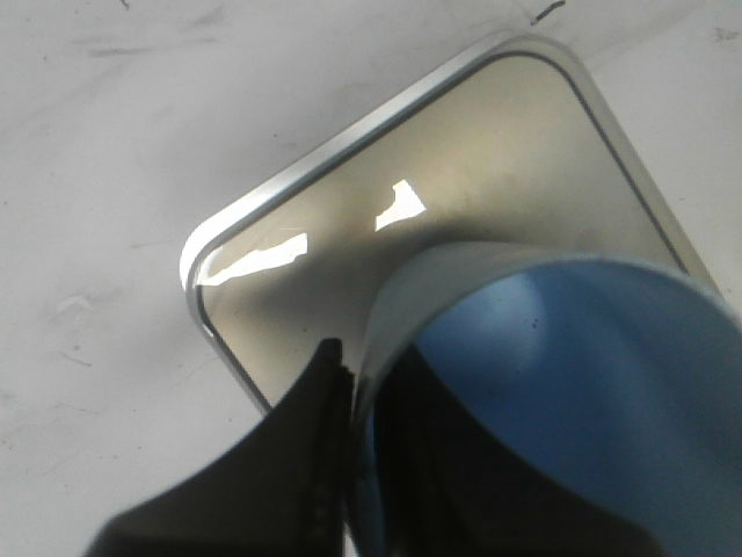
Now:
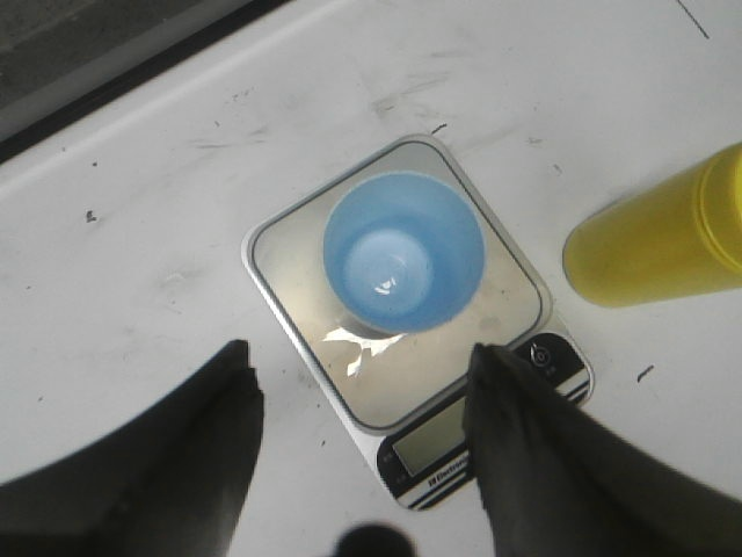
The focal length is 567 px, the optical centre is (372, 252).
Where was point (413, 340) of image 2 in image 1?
hidden
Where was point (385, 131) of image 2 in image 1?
[448, 17]
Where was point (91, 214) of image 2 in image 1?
out of view
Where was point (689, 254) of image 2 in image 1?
out of view
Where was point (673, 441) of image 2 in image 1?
out of view
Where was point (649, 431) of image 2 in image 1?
out of view
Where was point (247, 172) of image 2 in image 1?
[189, 104]
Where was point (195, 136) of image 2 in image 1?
[84, 31]
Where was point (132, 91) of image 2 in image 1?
out of view
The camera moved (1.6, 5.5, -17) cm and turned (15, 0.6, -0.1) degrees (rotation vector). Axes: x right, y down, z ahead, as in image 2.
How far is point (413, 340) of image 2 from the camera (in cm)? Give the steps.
In image 1: hidden, so can't triangulate
Depth ≈ 32.9 cm
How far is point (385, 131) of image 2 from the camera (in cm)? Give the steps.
In image 1: (448, 17)
Lens distortion: small
Without the rotation = (448, 17) rotated by (-15, -0.6, 0.1) degrees = (437, 178)
Disparity in x = 437 − 385 = 52 px
Pixels from centre = 437 − 372 = 65 px
Depth = (focal length × move right − pixels from centre × move ahead) / disparity = (567 × 1.6 − 65 × (-17)) / 52 = (907.2 − (-1105)) / 52 = 2012.2 / 52 = 38.7 cm
